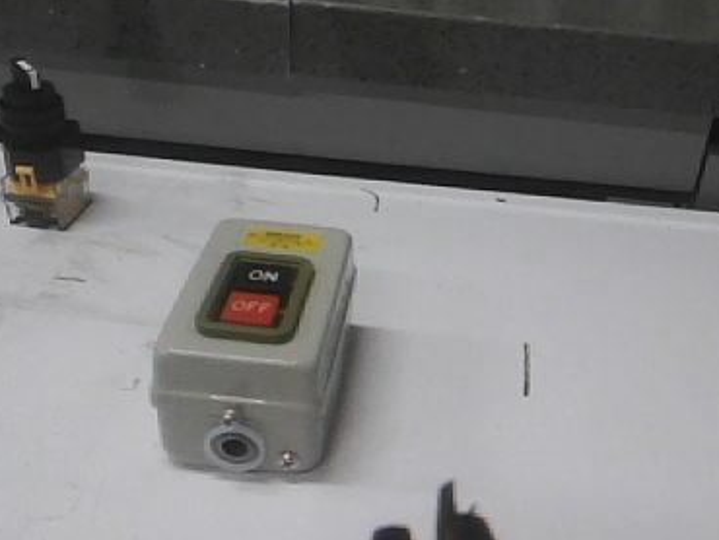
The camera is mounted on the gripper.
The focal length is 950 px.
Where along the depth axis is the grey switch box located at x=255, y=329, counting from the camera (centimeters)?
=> The grey switch box located at x=255, y=329 sits about 31.6cm away.
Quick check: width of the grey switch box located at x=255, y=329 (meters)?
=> I'd estimate 0.067m.
